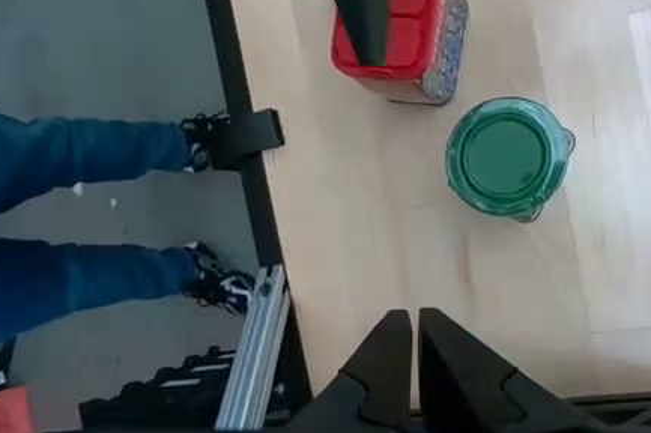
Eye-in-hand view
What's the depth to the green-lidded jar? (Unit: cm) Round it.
About 18cm from the camera.
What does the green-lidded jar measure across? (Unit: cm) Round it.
The green-lidded jar: about 4cm.
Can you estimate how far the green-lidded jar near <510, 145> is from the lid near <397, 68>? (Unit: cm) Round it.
roughly 7cm
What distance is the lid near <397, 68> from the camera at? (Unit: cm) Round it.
Its depth is about 22cm.
